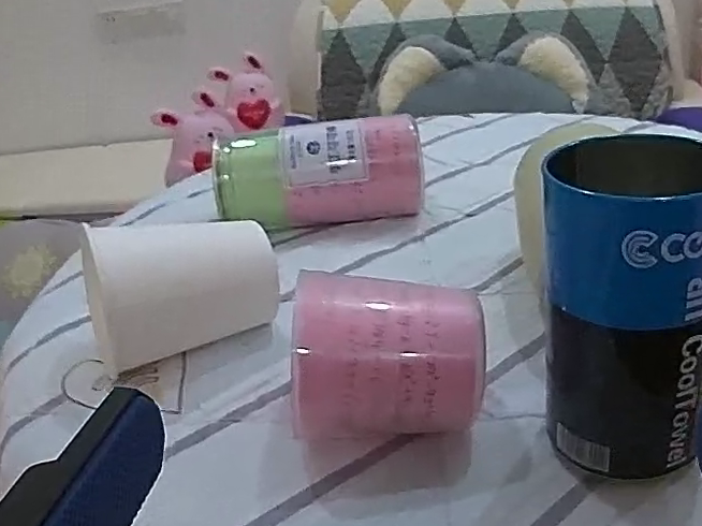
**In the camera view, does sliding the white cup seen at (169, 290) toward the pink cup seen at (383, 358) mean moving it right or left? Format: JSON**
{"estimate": "right"}

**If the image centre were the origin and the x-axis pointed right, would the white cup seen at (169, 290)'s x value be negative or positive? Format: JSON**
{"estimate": "negative"}

